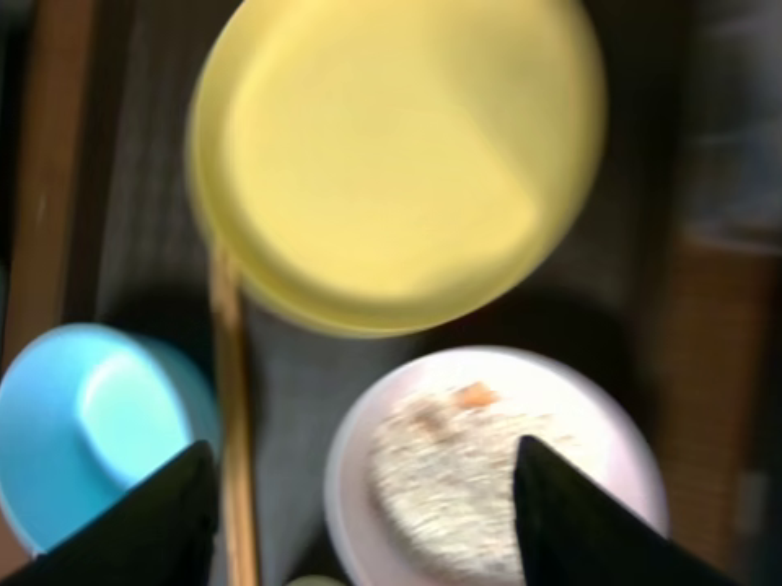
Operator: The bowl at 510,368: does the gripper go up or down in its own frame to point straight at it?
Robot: down
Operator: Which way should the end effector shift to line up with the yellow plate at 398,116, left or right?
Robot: right
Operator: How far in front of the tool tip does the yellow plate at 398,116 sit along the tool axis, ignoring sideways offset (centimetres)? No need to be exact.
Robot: 19 cm
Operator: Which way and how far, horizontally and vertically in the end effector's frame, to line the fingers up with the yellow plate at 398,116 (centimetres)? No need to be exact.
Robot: 2 cm to the right, 4 cm up
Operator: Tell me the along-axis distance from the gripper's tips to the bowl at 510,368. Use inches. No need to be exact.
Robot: 5 in
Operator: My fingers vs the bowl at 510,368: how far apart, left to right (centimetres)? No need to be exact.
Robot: 7 cm to the right
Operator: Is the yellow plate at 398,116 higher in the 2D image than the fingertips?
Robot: yes
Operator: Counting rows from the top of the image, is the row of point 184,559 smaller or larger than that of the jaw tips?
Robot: larger
